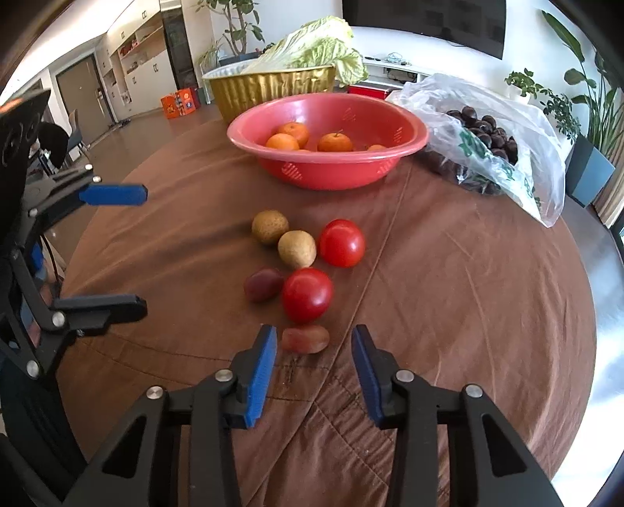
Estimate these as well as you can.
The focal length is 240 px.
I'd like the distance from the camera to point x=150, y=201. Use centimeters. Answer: around 22.9 centimeters
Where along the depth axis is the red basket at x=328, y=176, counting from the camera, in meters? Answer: around 0.176 meters
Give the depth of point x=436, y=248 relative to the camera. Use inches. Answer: around 6.6 inches
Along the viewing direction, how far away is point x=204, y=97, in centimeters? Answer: around 206.6 centimeters
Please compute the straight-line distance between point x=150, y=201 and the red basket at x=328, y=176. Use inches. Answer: around 8.3 inches
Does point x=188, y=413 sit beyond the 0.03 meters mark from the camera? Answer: yep
